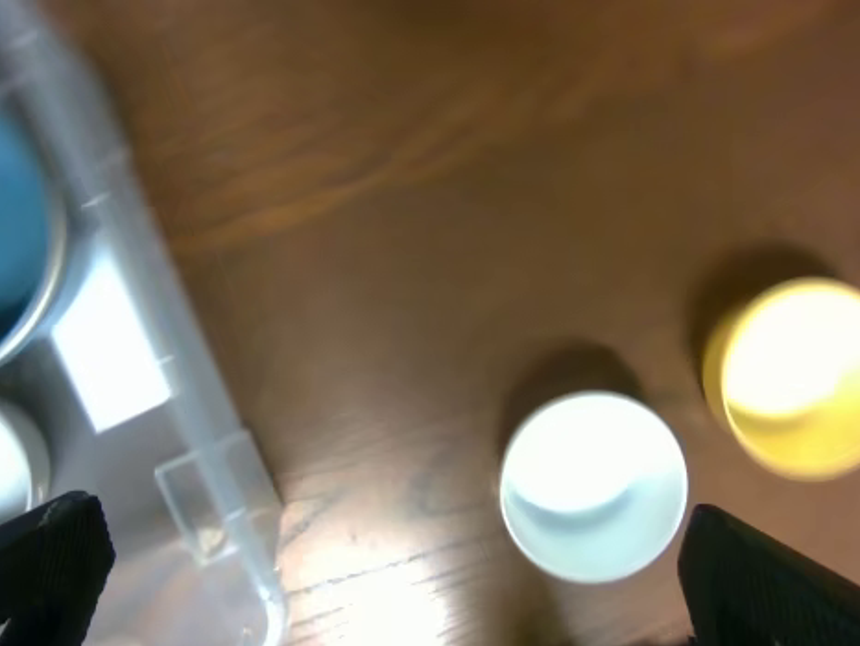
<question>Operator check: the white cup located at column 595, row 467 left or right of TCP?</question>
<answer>Right</answer>
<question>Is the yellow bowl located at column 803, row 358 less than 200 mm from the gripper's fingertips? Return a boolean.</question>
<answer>False</answer>
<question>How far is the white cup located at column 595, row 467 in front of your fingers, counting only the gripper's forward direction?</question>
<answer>272 mm</answer>
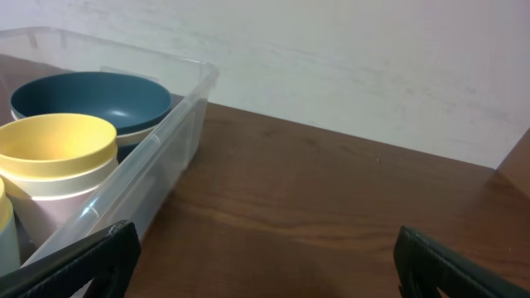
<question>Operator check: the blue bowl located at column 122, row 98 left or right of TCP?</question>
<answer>Left</answer>
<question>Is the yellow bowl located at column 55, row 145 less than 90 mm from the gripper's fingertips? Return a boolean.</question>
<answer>False</answer>
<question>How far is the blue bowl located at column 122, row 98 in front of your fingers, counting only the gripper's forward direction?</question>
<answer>303 mm</answer>
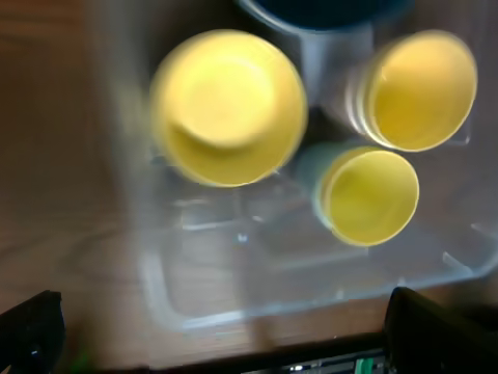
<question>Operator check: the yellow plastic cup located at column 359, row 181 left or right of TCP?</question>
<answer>Right</answer>
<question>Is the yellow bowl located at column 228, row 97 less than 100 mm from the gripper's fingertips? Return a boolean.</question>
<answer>False</answer>
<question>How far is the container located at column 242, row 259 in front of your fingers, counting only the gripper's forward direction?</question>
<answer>240 mm</answer>
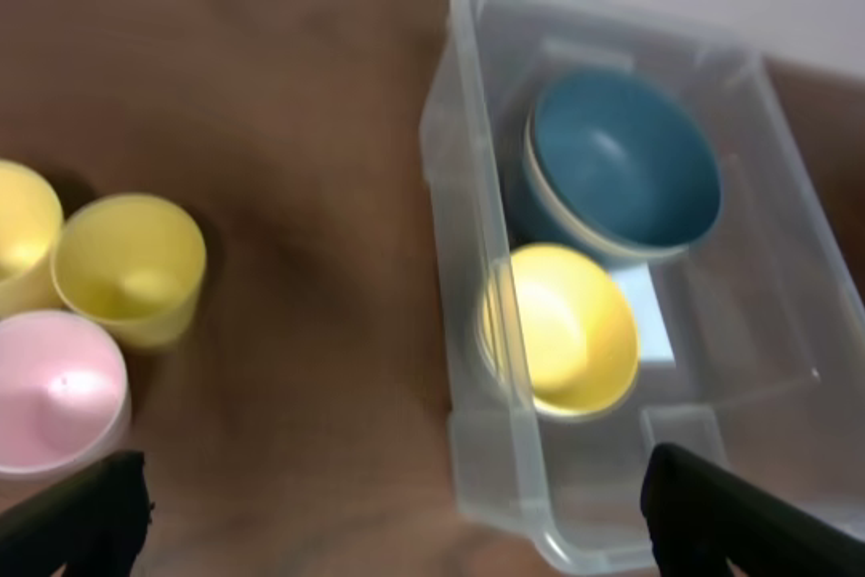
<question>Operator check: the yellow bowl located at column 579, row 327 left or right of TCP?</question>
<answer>Right</answer>
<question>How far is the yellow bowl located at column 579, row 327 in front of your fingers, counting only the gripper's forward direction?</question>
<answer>276 mm</answer>
